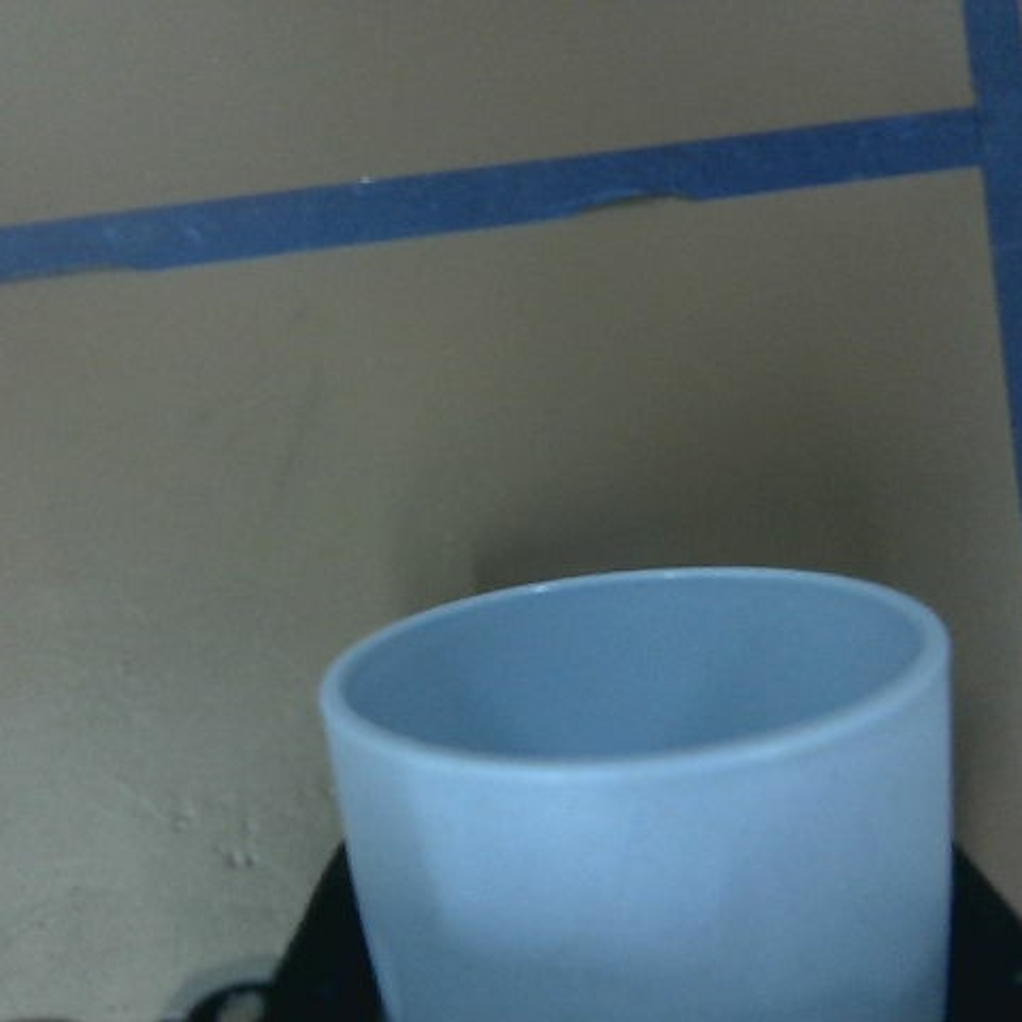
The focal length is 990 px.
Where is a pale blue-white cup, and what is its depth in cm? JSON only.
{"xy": [644, 797], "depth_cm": 9.8}
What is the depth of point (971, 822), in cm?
17.7
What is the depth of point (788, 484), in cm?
17.2
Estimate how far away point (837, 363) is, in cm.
17.1
